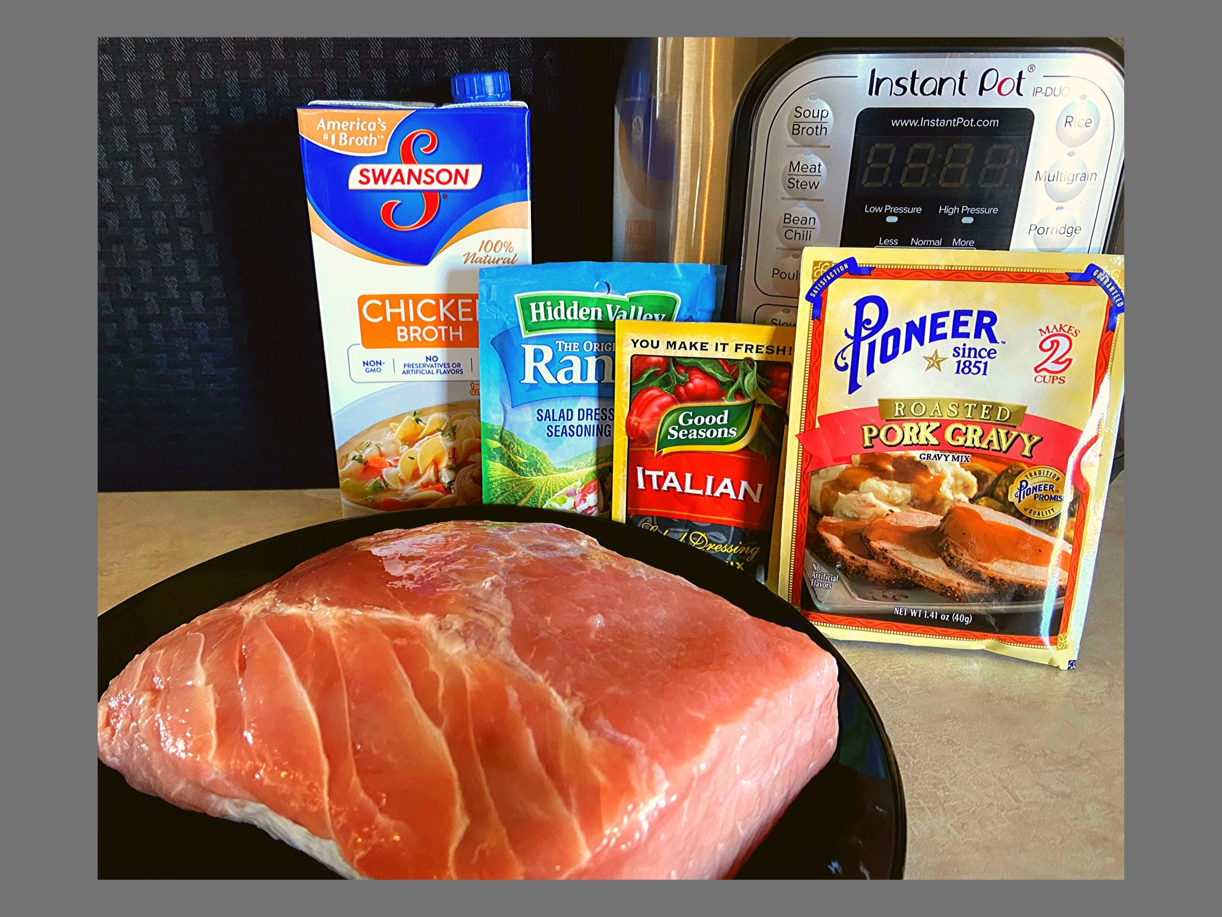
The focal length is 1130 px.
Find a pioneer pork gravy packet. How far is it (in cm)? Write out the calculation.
Position in the image: (953, 446)
Endpoints: (928, 645), (975, 252)
Size in the image = √((975 − 928)² + (645 − 252)²) = 396 px
Physical size ≈ 15.5 cm
Depth = focal length × physical size / size in the image = 1130 × 15.5 / 396 = 44.2 cm
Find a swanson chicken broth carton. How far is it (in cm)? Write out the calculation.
Position in the image: (412, 280)
Endpoints: (397, 507), (423, 104)
Size in the image = √((423 − 397)² + (507 − 104)²) = 404 px
Physical size ≈ 17.3 cm
Depth = focal length × physical size / size in the image = 1130 × 17.3 / 404 = 48.4 cm
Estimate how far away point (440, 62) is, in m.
0.50
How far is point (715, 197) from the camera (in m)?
0.46
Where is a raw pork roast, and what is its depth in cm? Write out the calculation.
Position in the image: (483, 712)
Endpoints: (98, 706), (831, 724)
Size in the image = √((831 − 98)² + (724 − 706)²) = 733 px
Physical size ≈ 23.5 cm
Depth = focal length × physical size / size in the image = 1130 × 23.5 / 733 = 36.2 cm
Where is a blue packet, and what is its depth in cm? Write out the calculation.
Position in the image: (567, 369)
Endpoints: (499, 501), (621, 264)
Size in the image = √((621 − 499)² + (501 − 264)²) = 267 px
Physical size ≈ 11.6 cm
Depth = focal length × physical size / size in the image = 1130 × 11.6 / 267 = 49.1 cm
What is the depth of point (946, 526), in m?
0.45
